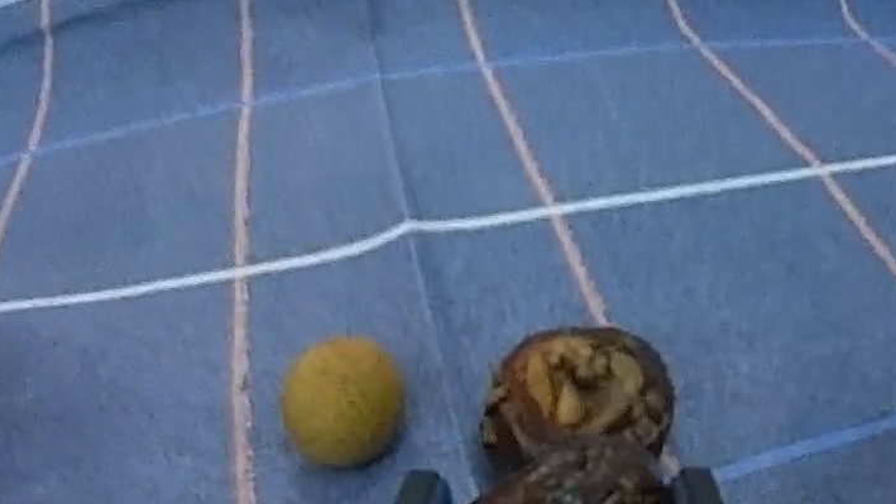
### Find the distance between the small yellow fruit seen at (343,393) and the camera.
14.8 cm

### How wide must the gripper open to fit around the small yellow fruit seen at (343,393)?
2.5 cm

